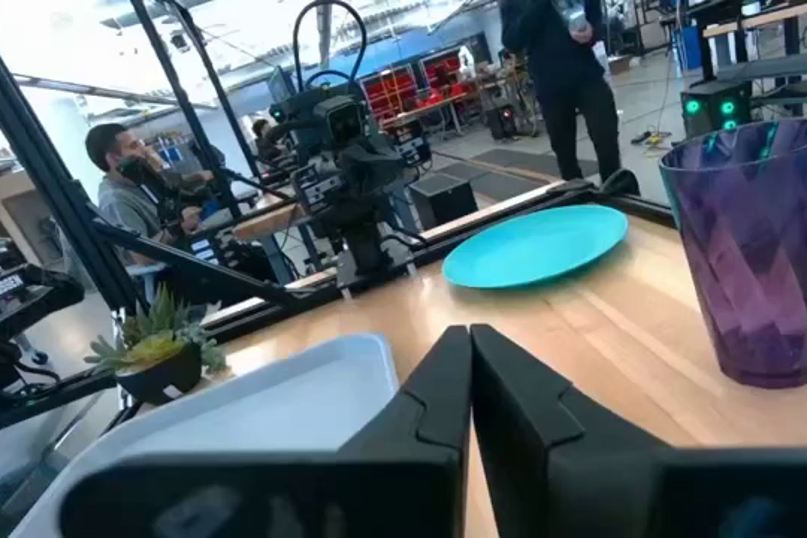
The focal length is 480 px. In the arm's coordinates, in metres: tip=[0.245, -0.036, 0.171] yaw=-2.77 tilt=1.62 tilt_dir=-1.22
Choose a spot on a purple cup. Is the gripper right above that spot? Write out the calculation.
Purple cup: at (749, 174)
Going straight down, the gripper lands: below the image
Offset right in the image ≈ 0.159 m
Offset up in the image ≈ 0.159 m
Image right, in the arm's axes = (cos(yaw), sin(yaw)) = (cos(-2.77), sin(-2.77)) = (-0.932, -0.363)
Image up, in the arm's axes = (-sin(yaw), cos(yaw)) = (0.363, -0.932)
Move = offset right * image right + offset up * image up = 0.159 * (-0.932, -0.363) + 0.159 * (0.363, -0.932) = (-0.090, -0.206) m
New position = tip + move = (0.245, -0.036) + (-0.090, -0.206) = (0.155, -0.242) m
Distance to move = sqrt((-0.090)^2 + (-0.206)^2) = 0.225 m
Lined up (within 0.02 m)? 0.225 >= 0.02, so no
